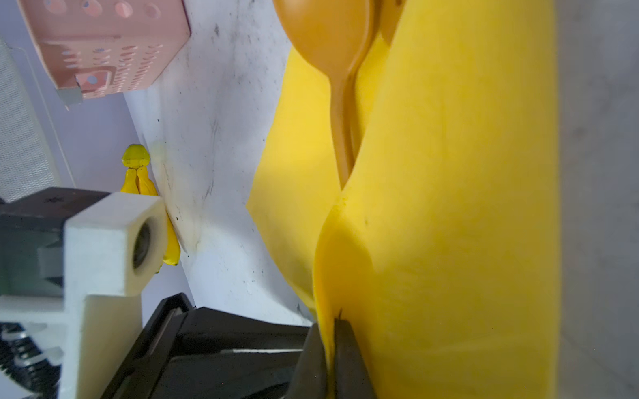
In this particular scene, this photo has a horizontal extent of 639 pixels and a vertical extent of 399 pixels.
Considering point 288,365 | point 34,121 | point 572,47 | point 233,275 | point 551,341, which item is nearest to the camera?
point 572,47

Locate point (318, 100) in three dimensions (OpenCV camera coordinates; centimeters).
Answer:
(0.0, -3.7, 10.7)

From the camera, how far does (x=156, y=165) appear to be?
47.7 centimetres

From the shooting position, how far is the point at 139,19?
0.546ft

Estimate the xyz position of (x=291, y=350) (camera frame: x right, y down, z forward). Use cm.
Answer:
(-1.4, 7.1, 14.4)

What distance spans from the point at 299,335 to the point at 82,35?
195mm

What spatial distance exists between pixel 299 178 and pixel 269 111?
0.039 metres

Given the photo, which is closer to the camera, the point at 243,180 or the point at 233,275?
the point at 243,180

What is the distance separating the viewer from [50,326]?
4.43 inches

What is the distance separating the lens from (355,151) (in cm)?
9.7

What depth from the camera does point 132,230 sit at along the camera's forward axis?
0.329 ft

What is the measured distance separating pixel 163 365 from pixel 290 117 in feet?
0.390

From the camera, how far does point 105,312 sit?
116mm

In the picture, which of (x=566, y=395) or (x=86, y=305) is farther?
(x=86, y=305)

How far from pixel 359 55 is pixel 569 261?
74 millimetres

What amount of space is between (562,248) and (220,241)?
0.287 m

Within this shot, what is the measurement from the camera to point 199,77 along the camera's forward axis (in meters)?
0.204

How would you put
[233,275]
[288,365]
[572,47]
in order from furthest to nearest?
[233,275] > [288,365] > [572,47]

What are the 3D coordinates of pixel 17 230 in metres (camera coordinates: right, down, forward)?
(-0.100, 0.009, 0.093)

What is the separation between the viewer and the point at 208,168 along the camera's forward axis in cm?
25.3

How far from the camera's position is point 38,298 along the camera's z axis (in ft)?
0.334

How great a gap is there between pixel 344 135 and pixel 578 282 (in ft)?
0.239

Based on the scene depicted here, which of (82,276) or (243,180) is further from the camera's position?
(243,180)
